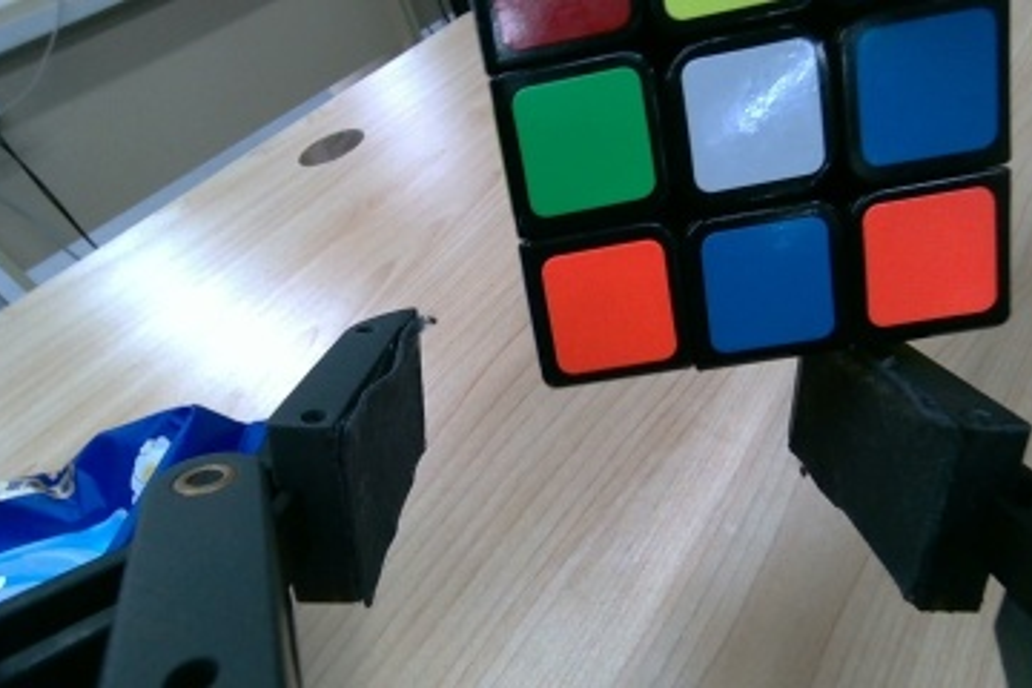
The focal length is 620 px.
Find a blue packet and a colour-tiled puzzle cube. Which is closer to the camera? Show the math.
Blue packet: at (30, 526), depth ≈ 20.5 cm
Colour-tiled puzzle cube: at (755, 147), depth ≈ 7.9 cm
Compare the depths: 7.9 < 20.5
Answer: colour-tiled puzzle cube
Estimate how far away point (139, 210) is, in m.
1.391
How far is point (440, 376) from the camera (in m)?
0.238
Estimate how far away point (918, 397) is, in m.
0.075
